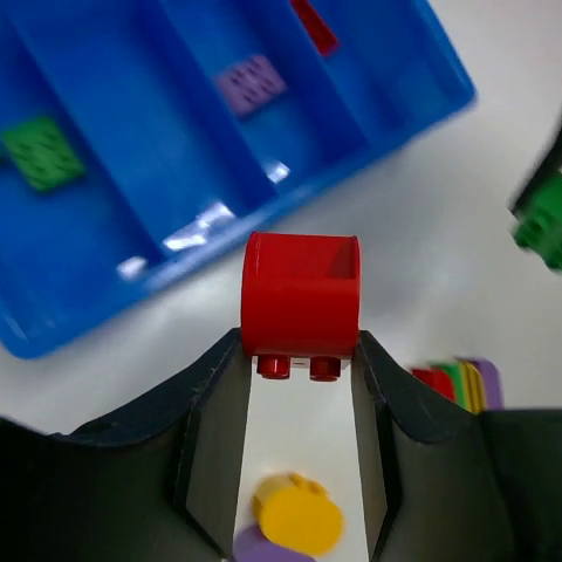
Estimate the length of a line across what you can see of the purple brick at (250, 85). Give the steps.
True span ≈ 3.4 cm
Edges: (237, 64), (262, 104)
Apparent span = √((262 − 237)² + (104 − 64)²) = 47 px
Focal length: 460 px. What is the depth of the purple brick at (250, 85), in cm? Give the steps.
Depth = focal length × true span / apparent span = 460 × 3.4 / 47 = 33.3 cm
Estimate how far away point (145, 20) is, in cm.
32.1
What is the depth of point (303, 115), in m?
0.376
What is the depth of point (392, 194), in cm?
40.4
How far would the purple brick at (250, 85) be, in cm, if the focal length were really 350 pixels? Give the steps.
Depth = focal length × true span / apparent span = 350 × 3.4 / 47 = 25.3 cm
